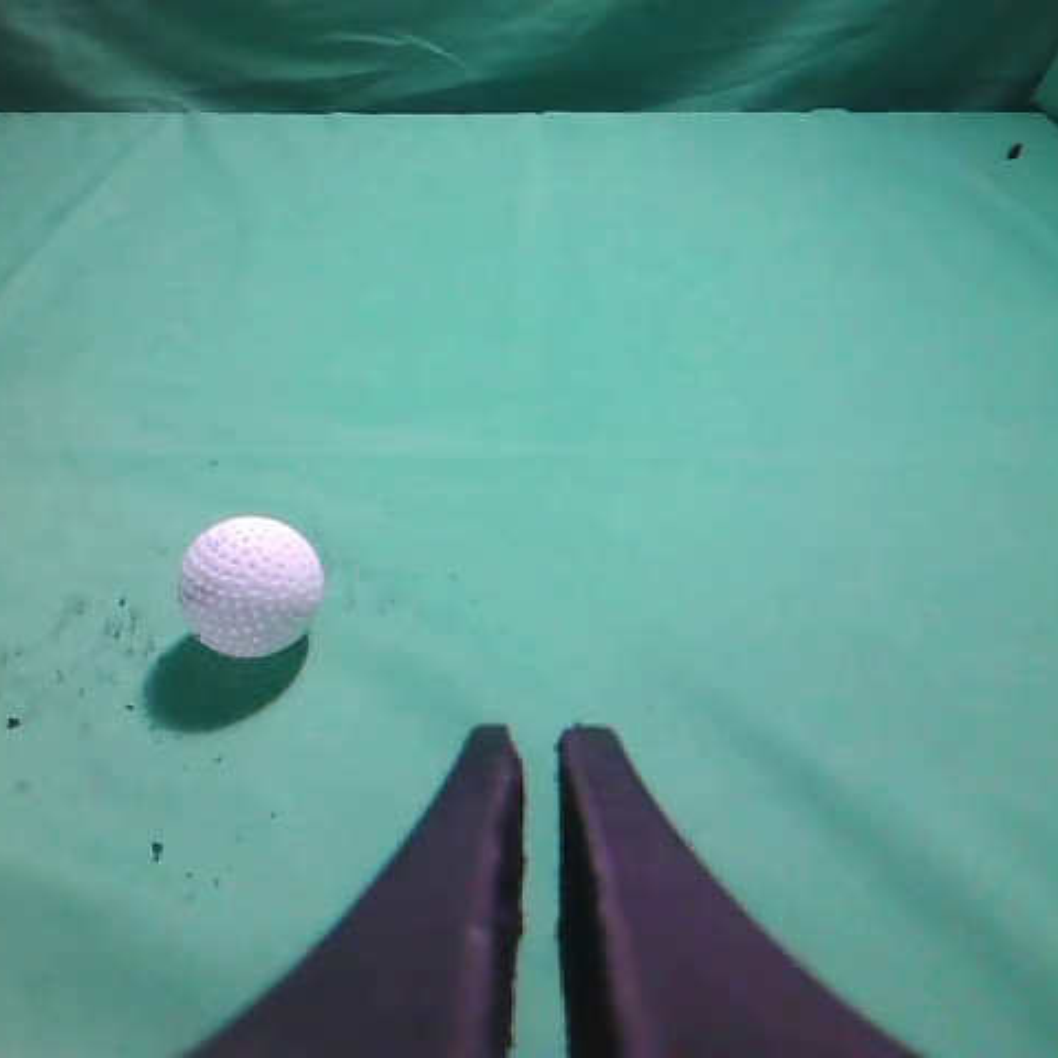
Planning a pinch grasp on the ball: how wide is it?
(A) 5.9 centimetres
(B) 2.6 centimetres
(C) 3.9 centimetres
(D) 8.8 centimetres
C
